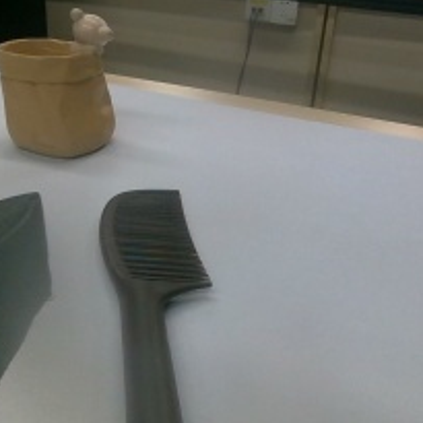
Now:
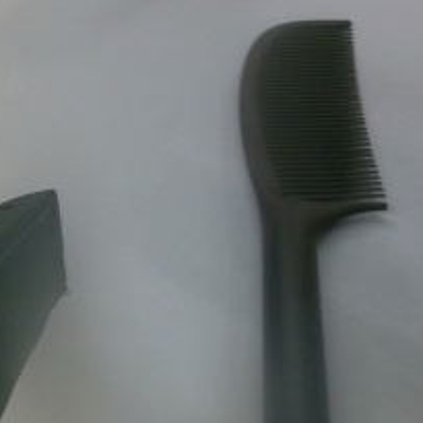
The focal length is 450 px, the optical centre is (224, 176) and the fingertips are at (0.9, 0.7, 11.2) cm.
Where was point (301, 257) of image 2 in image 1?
[155, 316]
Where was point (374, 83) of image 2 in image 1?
[197, 223]
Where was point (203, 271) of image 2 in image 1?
[69, 340]
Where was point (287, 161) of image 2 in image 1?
[138, 262]
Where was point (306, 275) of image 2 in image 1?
[160, 328]
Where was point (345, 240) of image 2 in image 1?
[182, 310]
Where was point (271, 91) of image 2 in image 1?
[123, 225]
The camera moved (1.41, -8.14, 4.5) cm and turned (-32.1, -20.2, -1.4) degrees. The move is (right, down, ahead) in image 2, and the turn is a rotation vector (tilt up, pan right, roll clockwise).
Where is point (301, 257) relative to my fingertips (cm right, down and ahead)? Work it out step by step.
Match in image 1: (155, 316)
Lens distortion: small
Without the rotation = (155, 316) rotated by (32.1, 20.2, 1.4) degrees = (319, 55)
Shift in y = 55 - 257 = -202 px
Pixels from centre = 55 - 176 = -121 px
Depth = (focal length · move down - pixels from centre · move ahead) / shift = (450 · (-8.14) - (-121) · 4.5) / (-202) = (-3663 - (-544.5)) / (-202) = -3118.5 / (-202) = 15.4 cm
Right of the camera = (x - centre x) · depth / focal length = (301 - 224) · 15.4 / 450 = 2.6 cm
Down from the camera = (y - centre y) · depth / focal length = (257 - 176) · 15.4 / 450 = 2.8 cm
From the fingertips = (right, down, depth) - fingertips = (2.6, 2.8, 15.4) - (0.9, 0.7, 11.2) = (1.7, 2.1, 4.2) cm
Would the fingertips close on that exact spot? no
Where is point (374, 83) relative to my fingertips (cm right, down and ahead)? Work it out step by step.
Match in image 1: (197, 223)
Lens distortion: small
Without the rotation = (197, 223) rotated by (32.1, 20.2, 1.4) degrees = (373, -51)
Shift in y = -51 - 83 = -134 px
Pixels from centre = -51 - 176 = -227 px
Depth = (focal length · move down - pixels from centre · move ahead) / shift = (450 · (-8.14) - (-227) · 4.5) / (-134) = (-3663 - (-1021.5)) / (-134) = -2641.5 / (-134) = 19.7 cm
Right of the camera = (x - centre x) · depth / focal length = (374 - 224) · 19.7 / 450 = 6.6 cm
Down from the camera = (y - centre y) · depth / focal length = (83 - 176) · 19.7 / 450 = -4.1 cm
From the fingertips = (right, down, depth) - fingertips = (6.6, -4.1, 19.7) - (0.9, 0.7, 11.2) = (5.7, -4.8, 8.5) cm
Would the fingertips close on that exact spot? no
